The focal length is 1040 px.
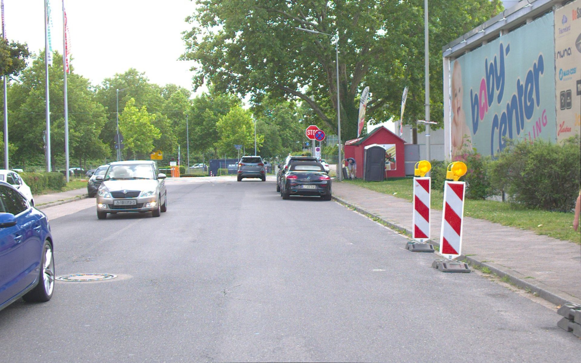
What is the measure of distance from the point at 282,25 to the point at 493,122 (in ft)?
57.6

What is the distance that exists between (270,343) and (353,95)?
58830 mm

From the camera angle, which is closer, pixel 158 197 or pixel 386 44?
pixel 158 197

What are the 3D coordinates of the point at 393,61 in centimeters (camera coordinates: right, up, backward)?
(604, 662, -5957)

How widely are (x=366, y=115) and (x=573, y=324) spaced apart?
57.9m

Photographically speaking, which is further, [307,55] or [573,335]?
[307,55]

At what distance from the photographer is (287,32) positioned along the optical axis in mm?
61560

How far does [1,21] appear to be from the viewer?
56684 mm

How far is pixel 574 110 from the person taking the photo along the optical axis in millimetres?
34918

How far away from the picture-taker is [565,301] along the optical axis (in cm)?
1117

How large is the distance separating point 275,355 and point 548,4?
31.4 metres

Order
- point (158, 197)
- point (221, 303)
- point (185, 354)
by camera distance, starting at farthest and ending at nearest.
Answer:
point (158, 197) > point (221, 303) > point (185, 354)

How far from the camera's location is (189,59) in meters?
68.5

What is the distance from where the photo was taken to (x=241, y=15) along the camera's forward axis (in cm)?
5851

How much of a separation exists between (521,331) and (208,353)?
9.87ft

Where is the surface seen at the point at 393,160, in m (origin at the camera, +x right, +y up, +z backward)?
(6.10, 1.02, -60.12)

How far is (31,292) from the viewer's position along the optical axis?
10100 millimetres

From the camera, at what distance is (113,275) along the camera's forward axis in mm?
13542

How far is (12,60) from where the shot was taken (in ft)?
166

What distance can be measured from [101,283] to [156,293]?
1.13m

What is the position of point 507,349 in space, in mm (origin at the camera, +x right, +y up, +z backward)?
(1772, -1380, -8389)

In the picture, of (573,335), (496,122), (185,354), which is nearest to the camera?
(185,354)

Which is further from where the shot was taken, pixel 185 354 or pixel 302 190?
pixel 302 190
